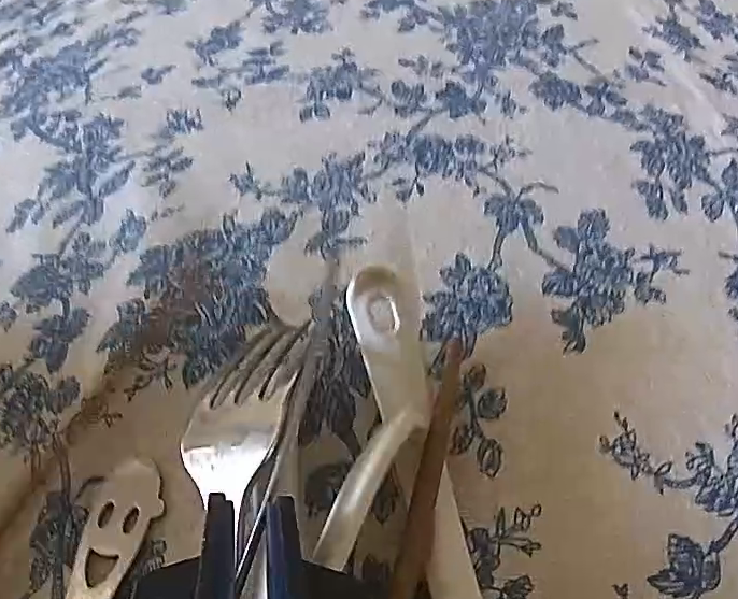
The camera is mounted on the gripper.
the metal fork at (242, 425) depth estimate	151 mm
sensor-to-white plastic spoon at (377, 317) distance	174 mm
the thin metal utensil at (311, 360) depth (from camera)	172 mm
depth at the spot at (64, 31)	359 mm
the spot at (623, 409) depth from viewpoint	157 mm
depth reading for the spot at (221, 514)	111 mm
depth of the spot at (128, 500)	148 mm
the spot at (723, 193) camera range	209 mm
